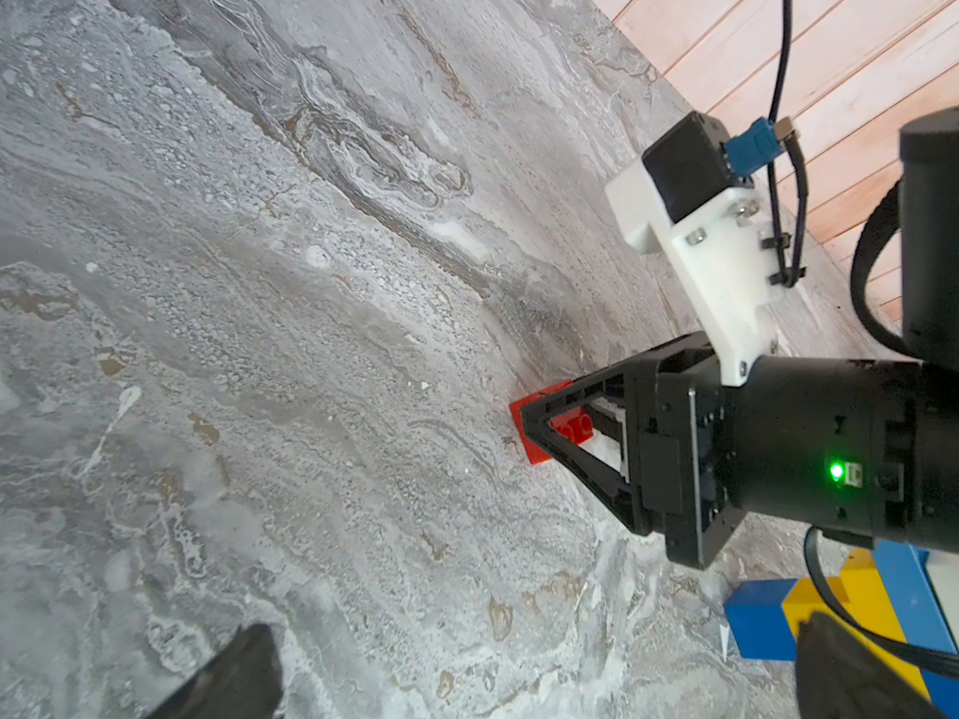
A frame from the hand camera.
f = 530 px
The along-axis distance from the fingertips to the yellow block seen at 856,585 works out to 12 cm.
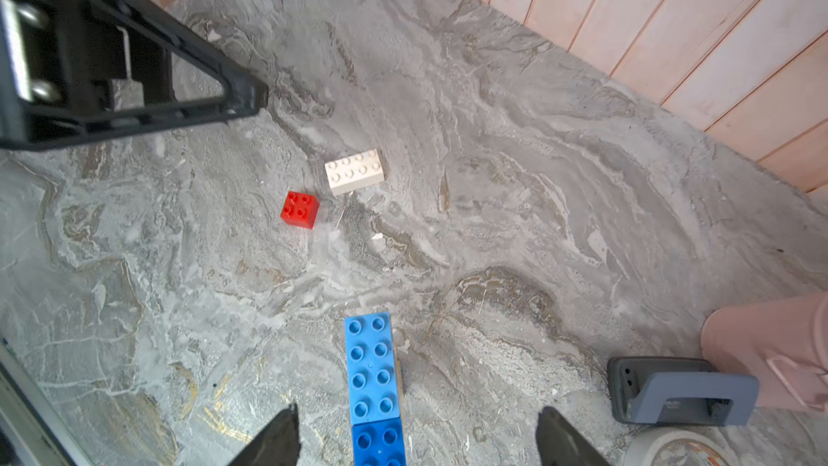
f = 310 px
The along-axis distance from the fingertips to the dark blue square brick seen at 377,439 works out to 6 cm.
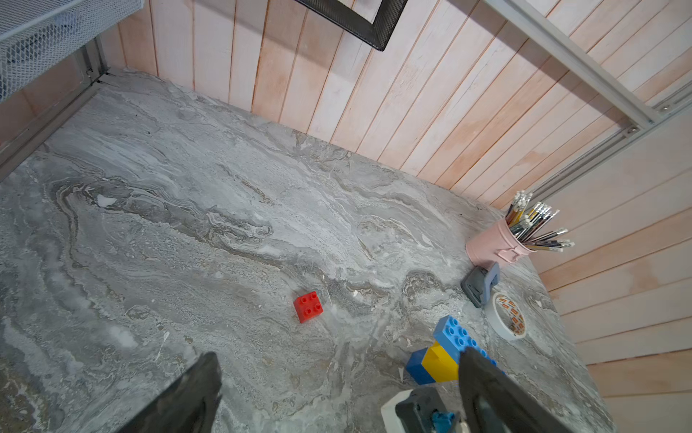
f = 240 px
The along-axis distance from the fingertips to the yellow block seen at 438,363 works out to 15 cm.
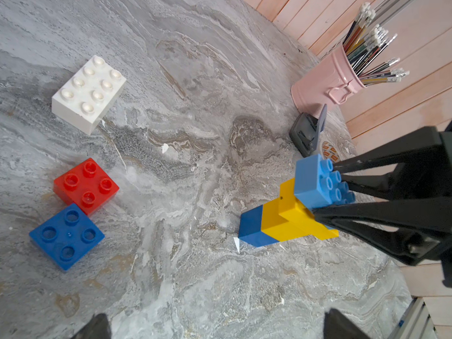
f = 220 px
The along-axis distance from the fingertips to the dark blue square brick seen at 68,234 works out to 6 cm.
